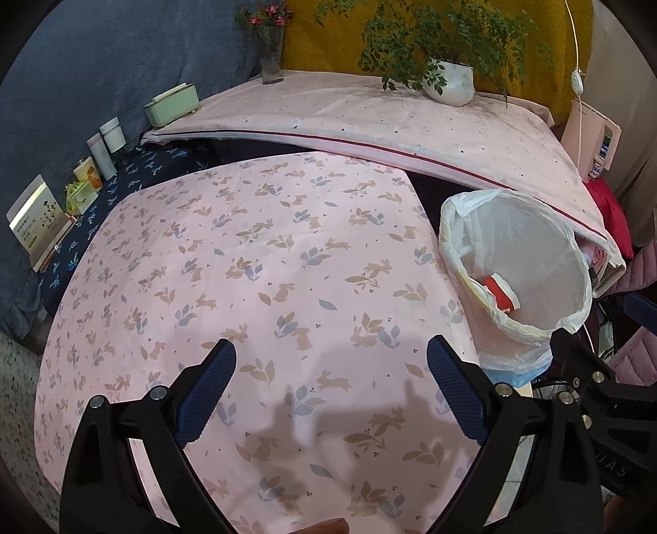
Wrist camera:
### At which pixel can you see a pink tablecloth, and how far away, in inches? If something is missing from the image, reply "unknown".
(246, 266), 11.2 inches

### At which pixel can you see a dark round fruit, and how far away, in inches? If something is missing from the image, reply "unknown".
unknown

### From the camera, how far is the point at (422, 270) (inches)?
about 10.2 inches

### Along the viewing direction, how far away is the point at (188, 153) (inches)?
about 25.1 inches

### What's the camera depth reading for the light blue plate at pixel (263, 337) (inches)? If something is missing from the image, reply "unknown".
unknown

